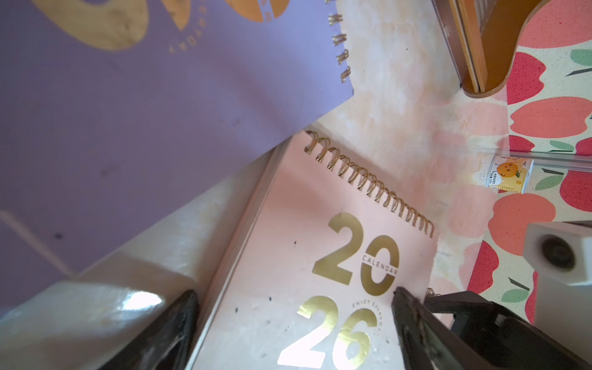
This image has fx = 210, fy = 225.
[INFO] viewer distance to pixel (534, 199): 648 millimeters.
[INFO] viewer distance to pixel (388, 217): 137 millimeters.
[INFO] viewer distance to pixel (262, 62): 81 millimeters.
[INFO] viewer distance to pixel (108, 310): 77 millimeters.
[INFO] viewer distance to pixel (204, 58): 69 millimeters.
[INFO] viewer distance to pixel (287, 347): 106 millimeters.
